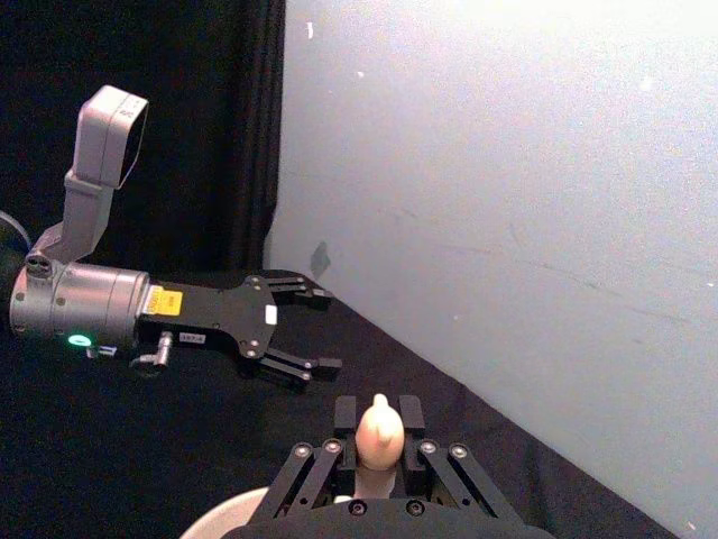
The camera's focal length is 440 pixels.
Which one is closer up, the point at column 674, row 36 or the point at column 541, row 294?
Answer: the point at column 674, row 36
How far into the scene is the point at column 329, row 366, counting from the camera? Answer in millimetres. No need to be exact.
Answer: around 323 mm
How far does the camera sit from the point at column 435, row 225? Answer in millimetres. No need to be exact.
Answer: around 582 mm
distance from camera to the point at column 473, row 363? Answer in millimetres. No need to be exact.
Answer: around 542 mm
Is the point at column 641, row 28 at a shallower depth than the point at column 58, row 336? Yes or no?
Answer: no
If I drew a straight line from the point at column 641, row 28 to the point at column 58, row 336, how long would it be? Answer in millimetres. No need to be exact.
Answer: around 516 mm
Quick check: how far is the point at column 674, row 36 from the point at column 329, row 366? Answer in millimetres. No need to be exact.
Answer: around 383 mm
